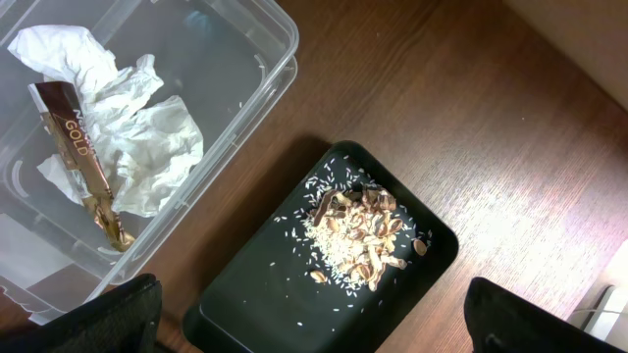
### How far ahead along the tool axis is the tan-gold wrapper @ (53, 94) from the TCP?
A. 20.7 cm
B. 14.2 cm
A.

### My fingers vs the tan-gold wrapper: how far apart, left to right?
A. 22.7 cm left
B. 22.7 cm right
A.

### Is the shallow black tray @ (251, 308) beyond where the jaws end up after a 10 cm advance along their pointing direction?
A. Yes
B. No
A.

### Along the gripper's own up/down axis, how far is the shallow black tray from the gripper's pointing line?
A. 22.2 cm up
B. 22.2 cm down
B.

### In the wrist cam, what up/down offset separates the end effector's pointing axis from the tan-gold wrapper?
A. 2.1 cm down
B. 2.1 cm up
B.

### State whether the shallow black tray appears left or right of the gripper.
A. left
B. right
A.

